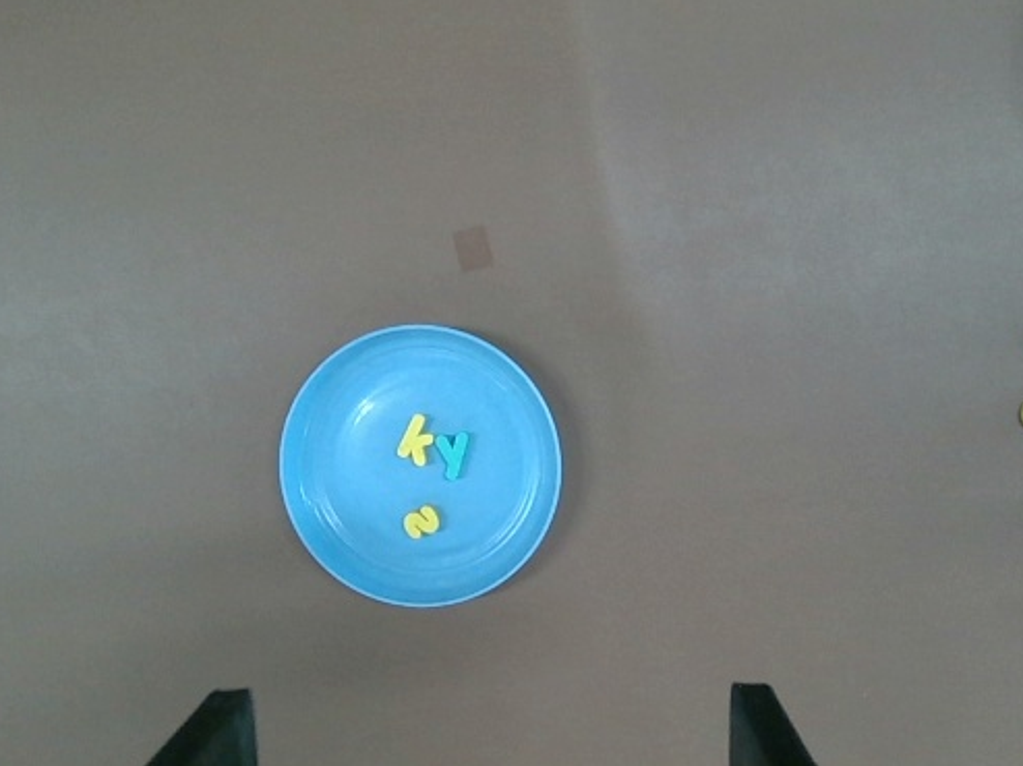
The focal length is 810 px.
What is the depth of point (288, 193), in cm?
57.7
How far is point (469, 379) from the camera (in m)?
0.572
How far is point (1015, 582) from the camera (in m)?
0.570
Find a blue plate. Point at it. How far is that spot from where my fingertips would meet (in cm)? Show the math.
Where the fingertips would meet: at (496, 701), depth ≈ 16.4 cm
Blue plate: at (355, 491), depth ≈ 57.9 cm
Ahead = object depth - fingertip depth = 57.9 - 16.4 = 41.5 cm
Right of the fingertips ≈ -12.8 cm
Down from the fingertips ≈ 0.5 cm
Straight-line distance = sqrt(ahead^2 + right^2 + down^2) = sqrt(41.5^2 + (-12.8)^2 + 0.5^2) = 43.4 cm
